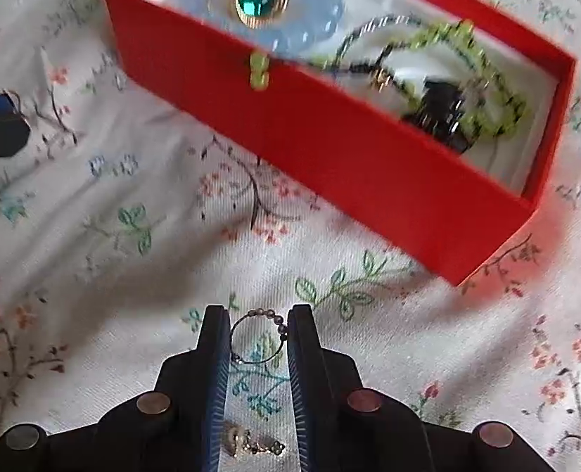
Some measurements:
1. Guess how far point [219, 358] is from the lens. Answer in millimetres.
91 mm
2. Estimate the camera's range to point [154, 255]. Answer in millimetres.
156 mm
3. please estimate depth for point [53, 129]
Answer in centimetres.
17 cm
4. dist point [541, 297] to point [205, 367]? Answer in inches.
5 in
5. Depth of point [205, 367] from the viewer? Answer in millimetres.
86 mm
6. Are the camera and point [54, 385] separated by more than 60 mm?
Yes
